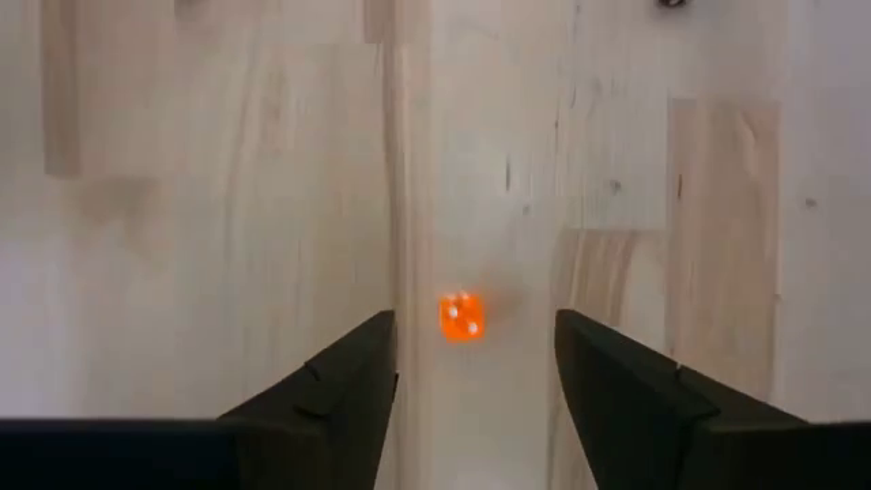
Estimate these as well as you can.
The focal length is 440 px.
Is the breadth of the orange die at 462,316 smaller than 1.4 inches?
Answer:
yes
